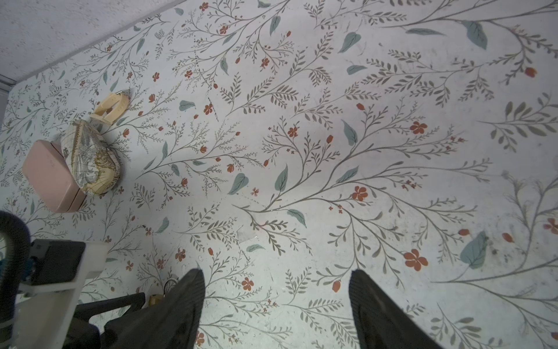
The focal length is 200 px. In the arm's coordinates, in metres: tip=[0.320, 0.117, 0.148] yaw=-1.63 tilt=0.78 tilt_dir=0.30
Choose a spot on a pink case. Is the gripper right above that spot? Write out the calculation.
Pink case: pixel (53, 189)
Where the gripper would land: (315, 249)
Error right in the image ≈ -0.430 m
Error up in the image ≈ 0.082 m
Image right, in the arm's axes = (cos(yaw), sin(yaw)) = (cos(-1.63), sin(-1.63)) = (-0.059, -0.998)
Image up, in the arm's axes = (-sin(yaw), cos(yaw)) = (0.998, -0.059)
Move = error right × image right + error up × image up = -0.430 × (-0.059, -0.998) + 0.082 × (0.998, -0.059) = (0.107, 0.424) m
New position = tip + move = (0.320, 0.117) + (0.107, 0.424) = (0.427, 0.541) m
Distance to move = √(0.107² + 0.424²) = 0.437 m
Lined up (within 0.02 m)? 0.437 ≥ 0.02, so no
